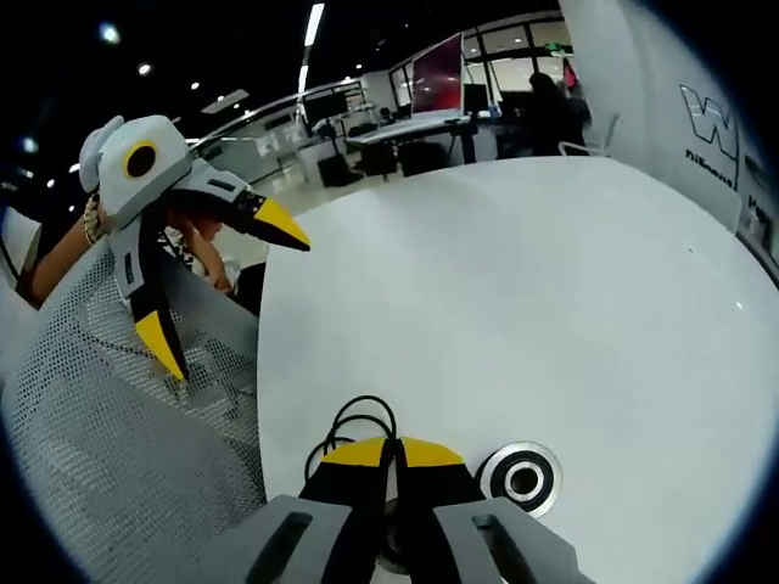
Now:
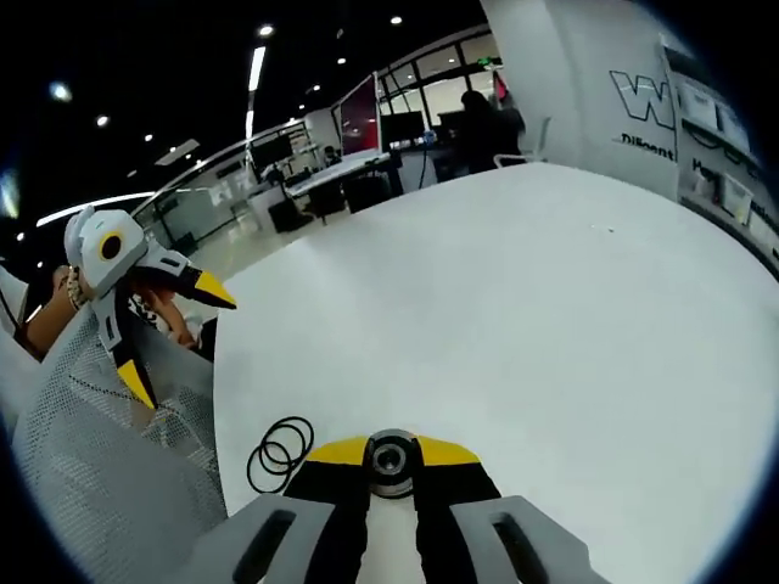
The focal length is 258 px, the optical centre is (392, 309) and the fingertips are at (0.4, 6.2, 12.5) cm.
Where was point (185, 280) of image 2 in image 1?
[241, 208]
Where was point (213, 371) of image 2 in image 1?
[258, 327]
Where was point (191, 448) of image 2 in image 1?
[223, 417]
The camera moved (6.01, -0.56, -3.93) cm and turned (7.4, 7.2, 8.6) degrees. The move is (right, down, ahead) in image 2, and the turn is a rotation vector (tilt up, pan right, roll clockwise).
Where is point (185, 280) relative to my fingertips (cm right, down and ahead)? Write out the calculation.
In image 1: (241, 208)
Lens distortion: too large to triangulate
Estimated depth ≈ 18.7 cm
Right of the camera ≈ -19.9 cm
Down from the camera ≈ -2.8 cm
Offset = (right, down, depth) − fingertips = (-19.9, -2.8, 18.7) − (0.4, 6.2, 12.5) = (-20.3, -9.0, 6.2) cm
Between the fingers? no
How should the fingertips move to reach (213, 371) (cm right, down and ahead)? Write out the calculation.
In image 1: (258, 327)
Lens distortion: too large to triangulate
Estimated depth ≈ 24.8 cm
Right of the camera ≈ -21.5 cm
Down from the camera ≈ 7.5 cm
Offset = (right, down, depth) − fingertips = (-21.5, 7.5, 24.8) − (0.4, 6.2, 12.5) = (-21.9, 1.3, 12.3) cm
Between the fingers? no
